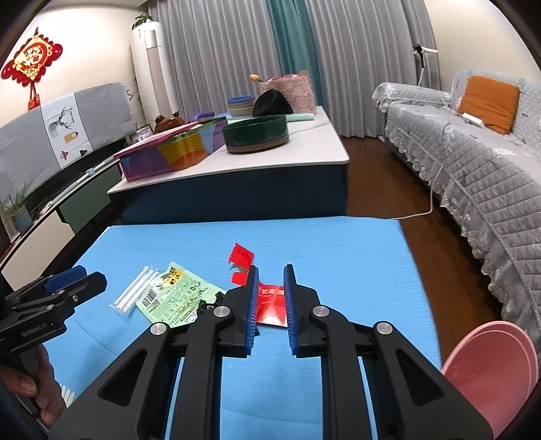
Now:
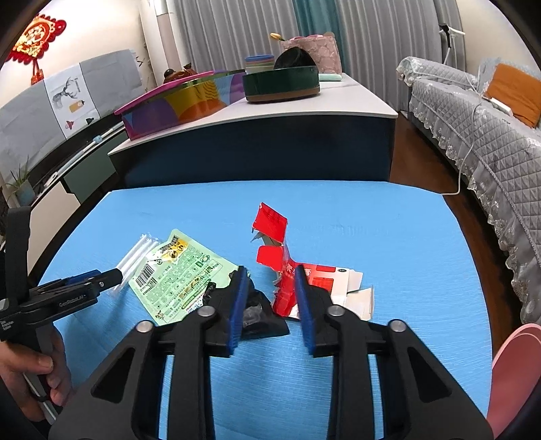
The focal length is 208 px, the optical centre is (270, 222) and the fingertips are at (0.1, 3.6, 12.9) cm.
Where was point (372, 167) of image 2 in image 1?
[331, 205]
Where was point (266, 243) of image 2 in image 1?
[239, 271]
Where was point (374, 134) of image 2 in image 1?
[332, 178]
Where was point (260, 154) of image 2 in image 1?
[238, 199]
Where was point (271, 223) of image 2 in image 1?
[242, 257]
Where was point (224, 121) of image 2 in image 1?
[208, 173]
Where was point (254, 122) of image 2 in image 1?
[232, 174]
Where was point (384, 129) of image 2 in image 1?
[340, 173]
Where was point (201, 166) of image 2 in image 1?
[189, 209]
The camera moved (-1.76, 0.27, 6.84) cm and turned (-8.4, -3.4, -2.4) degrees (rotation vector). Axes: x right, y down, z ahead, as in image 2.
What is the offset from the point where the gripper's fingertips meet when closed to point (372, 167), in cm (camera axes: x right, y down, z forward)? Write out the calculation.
Same point in image 1: (331, 205)
Lens distortion: too large to triangulate
Depth ≈ 25.5 cm
Right of the camera ≈ 14.1 cm
Down from the camera ≈ -7.5 cm
Offset = (right, down, depth) − fingertips = (14.1, -7.5, 25.5) − (0.1, 3.6, 12.9) = (14.0, -11.1, 12.6) cm
Is that point where the fingertips would close? no
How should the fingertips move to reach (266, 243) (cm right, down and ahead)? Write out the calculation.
Same point in image 1: (239, 271)
Lens distortion: small
With the camera's turn undone = (239, 271) rotated by (8.4, 3.4, 2.4) degrees = (251, 238)
Parallax in x = 251 − 266 = -15 px
Pixels from centre = 251 − 270 = -19 px
Depth = (focal length × move right − pixels from centre × move ahead) ÷ parallax = (208 × (-1.76) − (-19) × 6.84) ÷ (-15) = (-366.08 − (-129.96)) ÷ (-15) = -236.12 ÷ (-15) = 15.7 cm
Right of the camera = (x − centre x) × depth ÷ focal length = (266 − 270) × 15.7 ÷ 208 = -0.3 cm
Down from the camera = (y − centre y) × depth ÷ focal length = (243 − 222) × 15.7 ÷ 208 = 1.6 cm
Offset = (right, down, depth) − fingertips = (-0.3, 1.6, 15.7) − (0.1, 3.6, 12.9) = (-0.4, -2.0, 2.8) cm
Is that point where the fingertips would close? no
